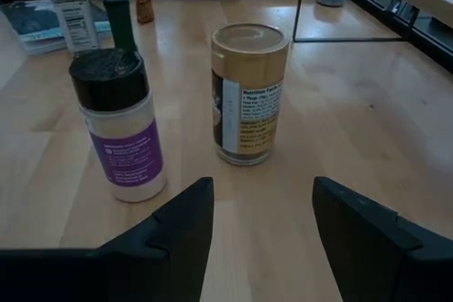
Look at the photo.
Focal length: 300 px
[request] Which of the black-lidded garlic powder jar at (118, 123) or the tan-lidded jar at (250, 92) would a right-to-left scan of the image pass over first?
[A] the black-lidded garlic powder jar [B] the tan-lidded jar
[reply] B
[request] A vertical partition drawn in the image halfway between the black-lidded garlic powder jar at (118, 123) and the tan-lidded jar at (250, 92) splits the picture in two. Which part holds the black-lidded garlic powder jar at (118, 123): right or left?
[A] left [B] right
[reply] A
